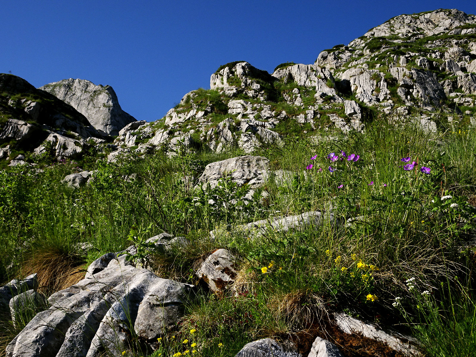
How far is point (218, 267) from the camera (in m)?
2.025
